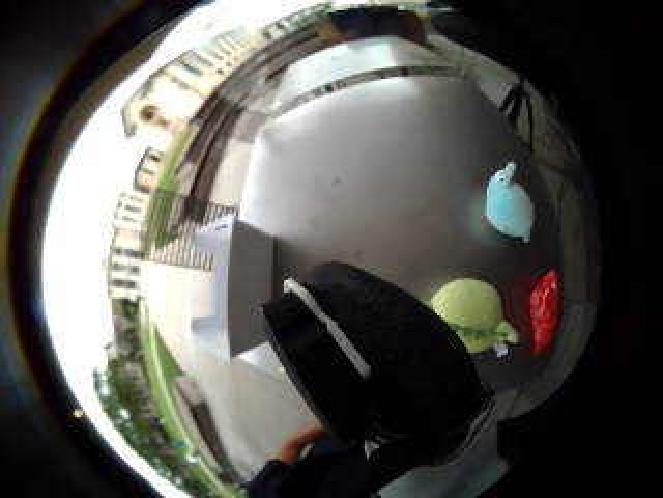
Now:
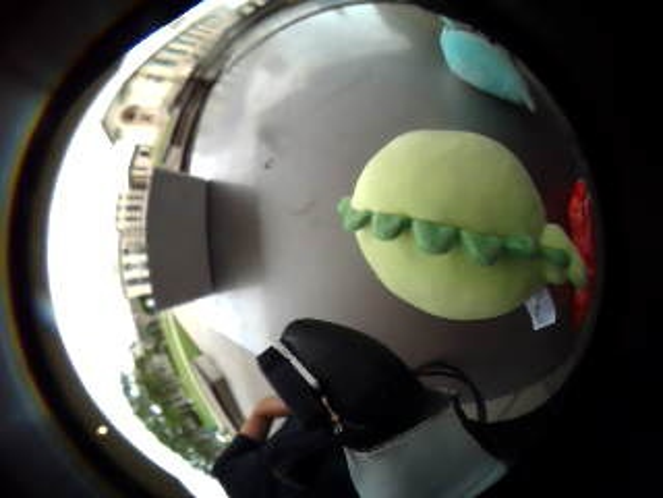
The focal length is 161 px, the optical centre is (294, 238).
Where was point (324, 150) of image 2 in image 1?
[399, 255]
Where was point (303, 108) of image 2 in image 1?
[384, 216]
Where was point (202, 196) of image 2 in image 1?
[267, 248]
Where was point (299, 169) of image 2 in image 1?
[380, 262]
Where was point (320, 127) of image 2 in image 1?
[397, 238]
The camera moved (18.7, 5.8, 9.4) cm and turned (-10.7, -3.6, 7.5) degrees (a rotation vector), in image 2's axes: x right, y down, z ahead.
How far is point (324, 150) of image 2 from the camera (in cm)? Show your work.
Match in image 1: (399, 255)
Lens distortion: too large to triangulate
Estimated depth ≈ 17.2 cm
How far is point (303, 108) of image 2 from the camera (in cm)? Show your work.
Match in image 1: (384, 216)
Lens distortion: too large to triangulate
Estimated depth ≈ 19.1 cm
